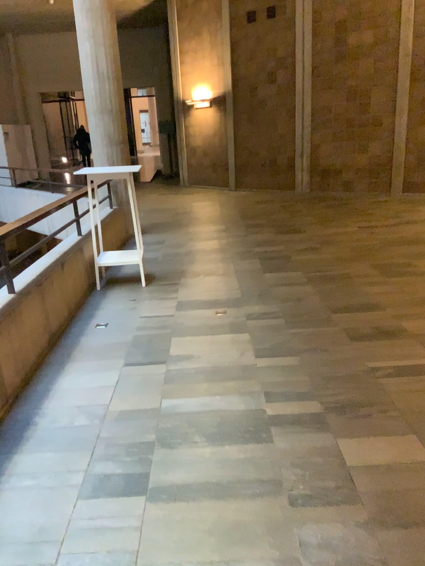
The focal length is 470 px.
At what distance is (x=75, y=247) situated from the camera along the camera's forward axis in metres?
4.33

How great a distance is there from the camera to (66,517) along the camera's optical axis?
1.96 metres

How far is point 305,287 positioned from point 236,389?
6.24ft

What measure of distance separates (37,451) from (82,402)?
0.45m

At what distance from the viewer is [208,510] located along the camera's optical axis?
6.40ft

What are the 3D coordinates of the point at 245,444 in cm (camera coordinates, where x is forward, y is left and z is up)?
(236, -17, -84)

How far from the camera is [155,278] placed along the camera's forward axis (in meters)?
4.99

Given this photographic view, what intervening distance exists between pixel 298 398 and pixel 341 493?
2.48 ft

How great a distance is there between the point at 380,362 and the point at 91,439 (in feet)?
6.08

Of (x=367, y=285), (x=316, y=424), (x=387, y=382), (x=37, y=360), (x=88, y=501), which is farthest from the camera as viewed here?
(x=367, y=285)

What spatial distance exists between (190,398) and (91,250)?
7.93 feet

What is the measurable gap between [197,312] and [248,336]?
0.67 metres

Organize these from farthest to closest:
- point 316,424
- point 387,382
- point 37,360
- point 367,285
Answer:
1. point 367,285
2. point 37,360
3. point 387,382
4. point 316,424

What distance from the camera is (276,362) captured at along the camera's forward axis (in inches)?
124

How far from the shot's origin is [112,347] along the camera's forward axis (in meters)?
3.51

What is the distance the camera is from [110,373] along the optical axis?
123 inches

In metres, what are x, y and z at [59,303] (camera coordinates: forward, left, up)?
(3.87, 1.24, -0.21)

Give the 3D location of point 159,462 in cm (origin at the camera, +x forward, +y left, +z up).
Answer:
(226, 25, -89)

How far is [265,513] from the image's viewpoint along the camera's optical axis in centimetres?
193

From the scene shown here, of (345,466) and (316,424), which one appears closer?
(345,466)

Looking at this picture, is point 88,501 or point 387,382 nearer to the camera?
point 88,501

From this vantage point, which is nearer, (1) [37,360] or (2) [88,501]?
(2) [88,501]

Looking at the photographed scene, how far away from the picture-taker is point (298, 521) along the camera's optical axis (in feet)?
6.15
